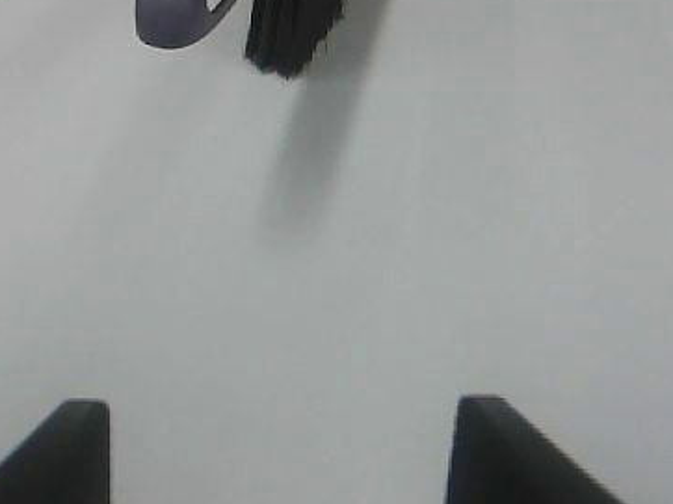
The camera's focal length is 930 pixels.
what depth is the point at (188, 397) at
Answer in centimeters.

Around 38.3 centimeters

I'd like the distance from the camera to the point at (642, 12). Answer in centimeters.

Around 53.0 centimeters

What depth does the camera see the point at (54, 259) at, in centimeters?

Around 42.4 centimeters

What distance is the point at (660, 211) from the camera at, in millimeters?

Around 445 millimeters

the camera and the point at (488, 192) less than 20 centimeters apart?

No

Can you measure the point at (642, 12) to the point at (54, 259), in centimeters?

Around 34.7 centimeters

